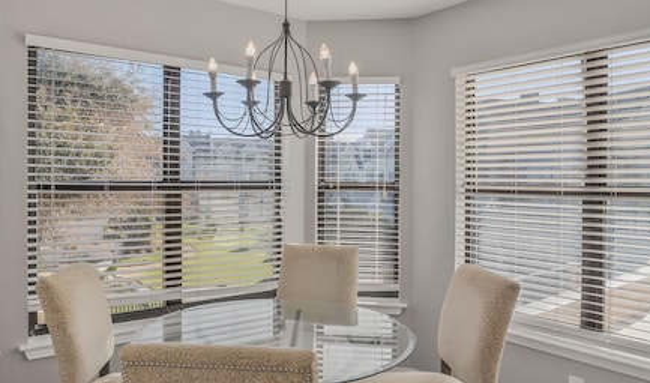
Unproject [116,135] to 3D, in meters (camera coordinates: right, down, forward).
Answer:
(-1.18, -0.31, 2.99)

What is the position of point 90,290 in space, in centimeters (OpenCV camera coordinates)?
(-103, 43, 228)

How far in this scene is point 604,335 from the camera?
2.75m

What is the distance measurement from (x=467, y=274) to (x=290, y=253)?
1100 mm

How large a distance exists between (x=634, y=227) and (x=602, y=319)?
1.66ft

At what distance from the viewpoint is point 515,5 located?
124 inches

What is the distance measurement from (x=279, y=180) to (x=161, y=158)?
2.82 feet

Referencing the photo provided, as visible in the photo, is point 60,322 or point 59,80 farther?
point 59,80

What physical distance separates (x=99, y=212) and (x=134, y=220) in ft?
0.65

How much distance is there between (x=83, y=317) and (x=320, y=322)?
103 cm

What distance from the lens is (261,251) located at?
11.8 feet

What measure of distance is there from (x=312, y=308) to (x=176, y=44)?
1.79 m

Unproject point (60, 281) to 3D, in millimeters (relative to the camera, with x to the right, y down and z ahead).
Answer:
(-1041, 355, 2048)

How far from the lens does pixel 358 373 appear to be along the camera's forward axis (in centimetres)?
185

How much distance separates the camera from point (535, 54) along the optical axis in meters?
3.02

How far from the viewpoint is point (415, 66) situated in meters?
3.70

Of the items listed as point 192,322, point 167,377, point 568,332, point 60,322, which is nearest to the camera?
point 167,377

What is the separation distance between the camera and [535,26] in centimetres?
305

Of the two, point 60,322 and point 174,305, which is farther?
point 174,305

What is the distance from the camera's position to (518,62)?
3.10 m

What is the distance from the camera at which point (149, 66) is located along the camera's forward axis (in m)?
3.12

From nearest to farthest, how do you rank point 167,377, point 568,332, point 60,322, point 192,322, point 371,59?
1. point 167,377
2. point 60,322
3. point 192,322
4. point 568,332
5. point 371,59
